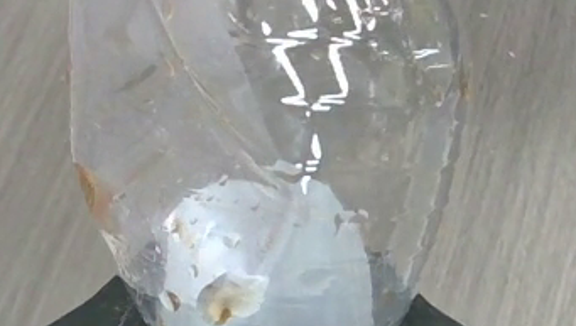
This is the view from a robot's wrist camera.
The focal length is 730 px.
1. Along the viewing direction, how far away is the spot at pixel (83, 281)?
31.8 centimetres.
2. Tell me the distance from the viewpoint to the spot at pixel (308, 43).
8.2 centimetres.
3. How far apart are the spot at pixel (451, 242) and the spot at pixel (316, 46) in real space, point to point?
23.4 centimetres.
4. What's the depth of the spot at pixel (316, 46) in this frame?
8.3 centimetres.
